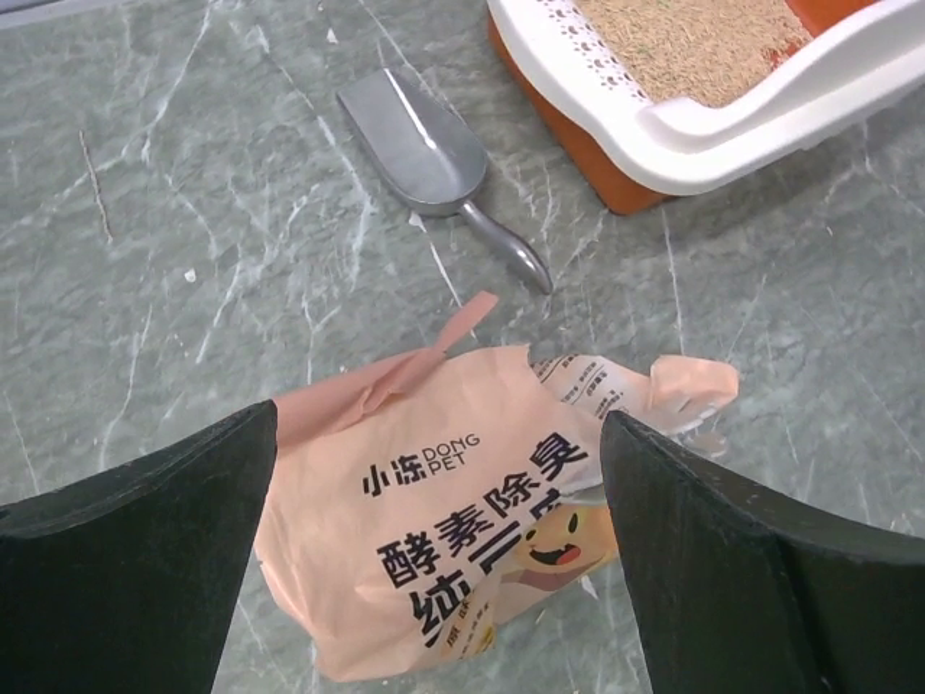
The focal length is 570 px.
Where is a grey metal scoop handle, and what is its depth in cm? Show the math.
Position in the image: (518, 253)
Opposite edges: (463, 203), (553, 286)
Span in pixels = √((553 − 463)² + (286 − 203)²) = 122 px
Physical span ≈ 9.4 cm
Depth = focal length × physical span ÷ span in pixels = 570 × 9.4 ÷ 122 = 43.9 cm
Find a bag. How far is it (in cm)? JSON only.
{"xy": [415, 513], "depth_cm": 24.6}
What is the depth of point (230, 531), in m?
0.119
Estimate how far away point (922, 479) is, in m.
0.438
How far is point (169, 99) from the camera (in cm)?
46.7
